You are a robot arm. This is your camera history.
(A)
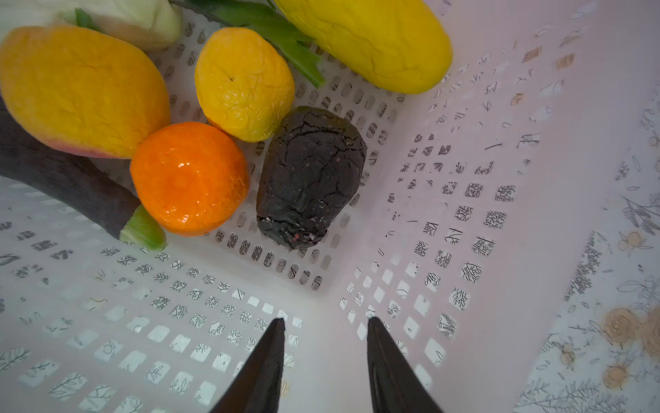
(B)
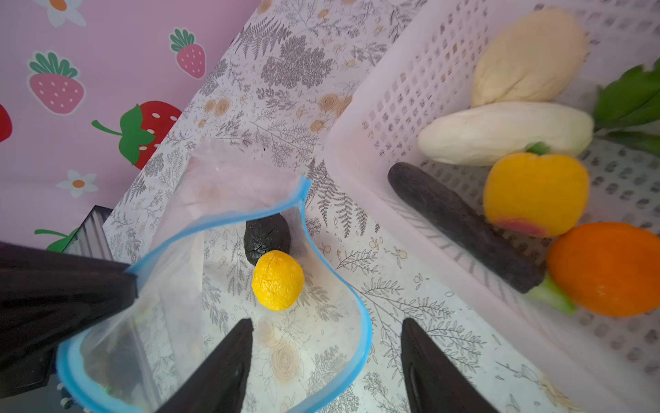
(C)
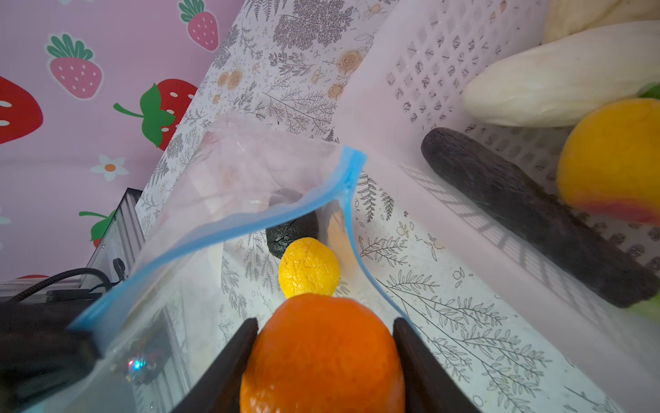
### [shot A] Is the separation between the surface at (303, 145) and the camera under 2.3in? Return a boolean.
False

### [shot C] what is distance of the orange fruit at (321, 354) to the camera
Roughly 2.7in

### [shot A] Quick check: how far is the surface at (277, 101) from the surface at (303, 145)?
Roughly 1.3in

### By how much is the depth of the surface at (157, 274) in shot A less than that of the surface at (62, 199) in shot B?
13.3in

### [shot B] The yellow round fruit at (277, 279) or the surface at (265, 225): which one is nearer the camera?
The yellow round fruit at (277, 279)

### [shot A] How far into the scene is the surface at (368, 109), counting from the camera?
Roughly 6.7in

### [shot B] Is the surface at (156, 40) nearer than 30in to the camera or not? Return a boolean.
True

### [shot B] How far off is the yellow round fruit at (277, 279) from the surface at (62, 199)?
Roughly 23.6in

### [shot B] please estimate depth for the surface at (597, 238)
Roughly 6.2in

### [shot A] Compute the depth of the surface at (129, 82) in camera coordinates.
Roughly 4.7in

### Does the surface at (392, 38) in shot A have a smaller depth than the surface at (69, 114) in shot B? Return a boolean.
True

